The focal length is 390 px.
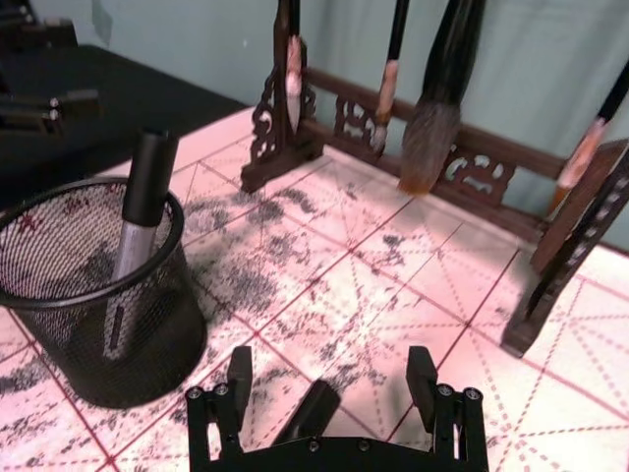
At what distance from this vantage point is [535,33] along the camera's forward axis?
0.932ft

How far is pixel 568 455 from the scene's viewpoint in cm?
19.8

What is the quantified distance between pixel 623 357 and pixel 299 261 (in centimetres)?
21.8

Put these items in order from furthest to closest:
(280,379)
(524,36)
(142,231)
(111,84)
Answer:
(111,84) > (524,36) > (280,379) > (142,231)

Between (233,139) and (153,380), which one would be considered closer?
(153,380)

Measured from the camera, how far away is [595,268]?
0.29 meters

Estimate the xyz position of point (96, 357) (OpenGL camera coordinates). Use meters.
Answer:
(-0.100, -0.056, -0.177)

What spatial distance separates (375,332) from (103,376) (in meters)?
0.16

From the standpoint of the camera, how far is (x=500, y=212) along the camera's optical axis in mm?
251

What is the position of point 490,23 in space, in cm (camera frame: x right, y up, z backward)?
(13.9, 16.5, -29.8)

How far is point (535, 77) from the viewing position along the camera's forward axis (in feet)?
0.98

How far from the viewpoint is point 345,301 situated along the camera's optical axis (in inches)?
10.51

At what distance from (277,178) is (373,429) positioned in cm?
24.2

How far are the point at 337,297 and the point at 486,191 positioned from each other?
4.81 inches

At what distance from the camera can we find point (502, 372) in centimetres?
23.1

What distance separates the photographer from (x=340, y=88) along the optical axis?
0.29 meters

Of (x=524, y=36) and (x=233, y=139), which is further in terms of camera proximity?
(x=233, y=139)

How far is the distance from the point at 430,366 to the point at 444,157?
140 mm

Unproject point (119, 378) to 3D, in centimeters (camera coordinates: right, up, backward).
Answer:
(-9.7, -7.1, -19.2)

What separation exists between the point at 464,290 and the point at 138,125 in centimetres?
39.4

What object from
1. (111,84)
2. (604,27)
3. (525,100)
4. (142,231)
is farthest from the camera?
(111,84)

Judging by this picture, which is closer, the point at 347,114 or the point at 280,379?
the point at 280,379

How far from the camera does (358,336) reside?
0.810 feet
